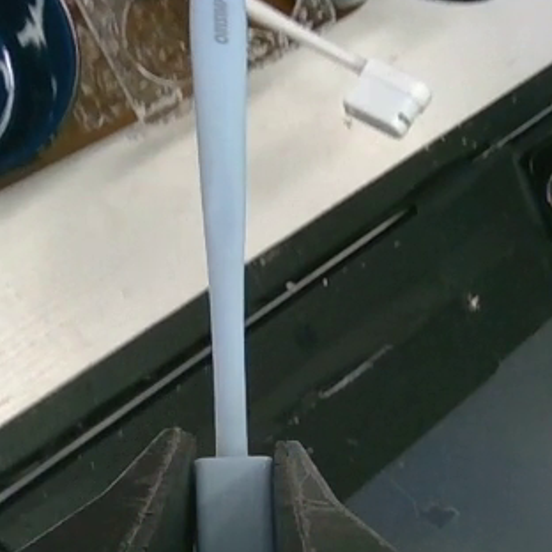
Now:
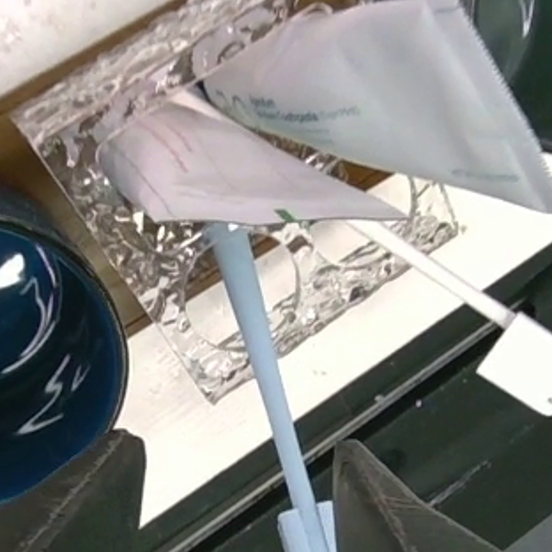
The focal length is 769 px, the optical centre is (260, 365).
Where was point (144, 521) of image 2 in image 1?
[81, 365]
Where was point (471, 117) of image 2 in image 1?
out of view
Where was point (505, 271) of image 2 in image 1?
[388, 166]
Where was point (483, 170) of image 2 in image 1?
out of view
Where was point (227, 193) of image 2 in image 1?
out of view
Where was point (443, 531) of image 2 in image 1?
on the gripper
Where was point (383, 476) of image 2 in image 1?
on the gripper
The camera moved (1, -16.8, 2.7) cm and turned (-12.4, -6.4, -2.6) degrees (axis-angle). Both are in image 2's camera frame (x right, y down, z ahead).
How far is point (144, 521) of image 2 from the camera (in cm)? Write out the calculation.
Same point in image 1: (81, 365)
Lens distortion: small
With the camera's turn undone = (81, 365) rotated by (12.4, 6.4, 2.6) degrees = (171, 191)
Shift in y = 191 − 521 = -330 px
Pixels from centre = 191 − 365 = -174 px
Depth = (focal length × move down − pixels from centre × move ahead) / shift = (769 × (-16.8) − (-174) × 2.7) / (-330) = (-12919.2 − (-469.8)) / (-330) = -12449.4 / (-330) = 37.7 cm
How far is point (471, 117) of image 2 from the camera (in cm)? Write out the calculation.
Same point in image 1: out of view, so can't triangulate
Depth ≈ 13.9 cm
